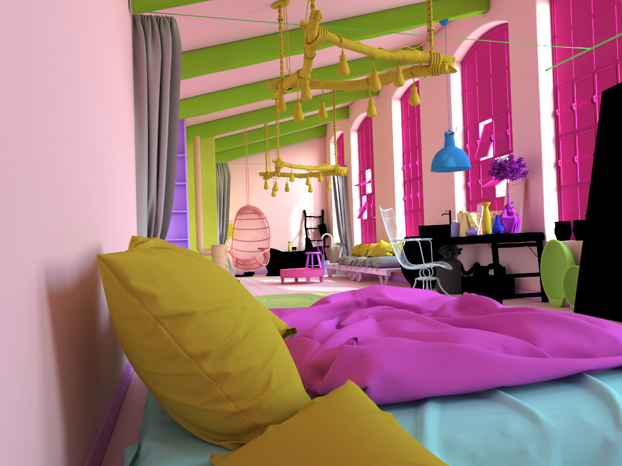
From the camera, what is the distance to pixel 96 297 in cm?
206

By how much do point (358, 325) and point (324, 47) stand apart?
5247 millimetres

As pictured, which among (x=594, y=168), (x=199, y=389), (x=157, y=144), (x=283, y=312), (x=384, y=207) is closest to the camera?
(x=199, y=389)

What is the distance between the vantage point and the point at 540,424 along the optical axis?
5.21ft

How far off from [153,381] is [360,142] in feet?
39.4

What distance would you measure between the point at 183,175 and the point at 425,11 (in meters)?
4.67

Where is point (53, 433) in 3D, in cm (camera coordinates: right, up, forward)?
(-62, -47, 130)

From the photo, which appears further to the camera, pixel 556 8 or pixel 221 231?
pixel 221 231

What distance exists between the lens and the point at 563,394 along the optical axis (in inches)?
72.0

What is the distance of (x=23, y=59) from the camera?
3.74 ft

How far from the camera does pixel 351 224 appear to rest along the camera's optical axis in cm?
1322

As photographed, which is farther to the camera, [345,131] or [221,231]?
[345,131]

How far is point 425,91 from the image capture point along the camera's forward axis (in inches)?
360

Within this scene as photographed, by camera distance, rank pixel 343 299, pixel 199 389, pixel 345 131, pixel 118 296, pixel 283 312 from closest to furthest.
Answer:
pixel 118 296
pixel 199 389
pixel 283 312
pixel 343 299
pixel 345 131

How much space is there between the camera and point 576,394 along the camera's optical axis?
1830 mm

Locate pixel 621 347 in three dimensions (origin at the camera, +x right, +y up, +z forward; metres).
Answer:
(1.23, -0.43, 2.12)

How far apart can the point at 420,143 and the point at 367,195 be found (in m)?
2.94

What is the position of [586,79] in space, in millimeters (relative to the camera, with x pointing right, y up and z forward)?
(3010, 1744, 5885)

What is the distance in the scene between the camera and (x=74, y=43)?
5.75ft

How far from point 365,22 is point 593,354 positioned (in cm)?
572

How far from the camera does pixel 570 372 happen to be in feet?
6.25

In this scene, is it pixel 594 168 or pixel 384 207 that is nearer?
pixel 594 168

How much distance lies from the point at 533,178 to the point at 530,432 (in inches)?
216
